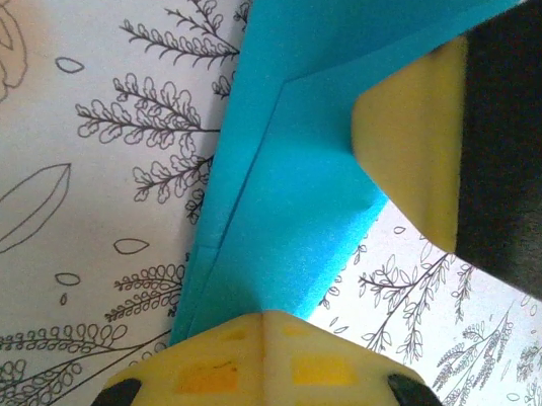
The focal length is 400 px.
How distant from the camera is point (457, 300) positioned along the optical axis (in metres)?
0.16

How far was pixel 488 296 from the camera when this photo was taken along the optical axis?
171 millimetres

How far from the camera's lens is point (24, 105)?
0.07 meters

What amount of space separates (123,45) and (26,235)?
41 millimetres

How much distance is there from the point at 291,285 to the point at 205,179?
0.04 metres

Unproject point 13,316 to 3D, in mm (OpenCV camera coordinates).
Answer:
(-47, 21, 70)

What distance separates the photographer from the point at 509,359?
18.8 centimetres

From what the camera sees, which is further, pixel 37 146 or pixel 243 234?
pixel 243 234

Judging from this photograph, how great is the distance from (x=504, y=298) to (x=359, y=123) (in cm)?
13.5

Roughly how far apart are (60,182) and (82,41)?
27mm

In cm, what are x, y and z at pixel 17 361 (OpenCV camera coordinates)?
(-4.7, 2.9, 7.2)

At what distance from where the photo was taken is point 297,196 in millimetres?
97

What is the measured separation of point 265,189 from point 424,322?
0.297ft

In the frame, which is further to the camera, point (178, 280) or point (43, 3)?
point (178, 280)

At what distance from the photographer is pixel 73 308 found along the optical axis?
0.08 meters

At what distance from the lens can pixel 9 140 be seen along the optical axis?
6.7cm

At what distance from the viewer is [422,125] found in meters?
0.07

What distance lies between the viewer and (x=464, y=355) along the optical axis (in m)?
0.16

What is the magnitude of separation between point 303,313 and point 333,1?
0.08m

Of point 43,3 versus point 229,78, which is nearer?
point 43,3

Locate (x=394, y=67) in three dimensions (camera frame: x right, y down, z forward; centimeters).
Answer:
(3.3, -3.7, 10.6)
